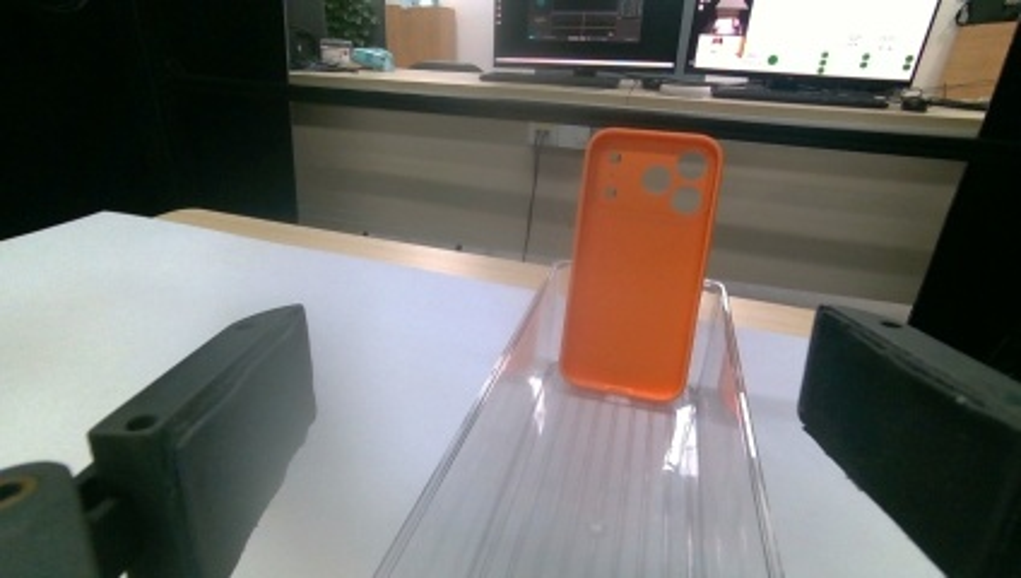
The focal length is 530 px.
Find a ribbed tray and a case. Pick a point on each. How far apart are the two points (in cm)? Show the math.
Ribbed tray: pixel (603, 494), depth ≈ 24.9 cm
Case: pixel (639, 282), depth ≈ 30.6 cm
Difference in the image plane ≈ 10.6 cm
Depth difference = 30.6 - 24.9 = 5.7 cm
Straight-line distance = sqrt(difference in the image plane^2 + depth difference^2) = sqrt(10.6^2 + 5.7^2) = 12.0 cm
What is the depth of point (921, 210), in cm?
132.6
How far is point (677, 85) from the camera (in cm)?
159.5
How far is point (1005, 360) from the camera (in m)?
1.072
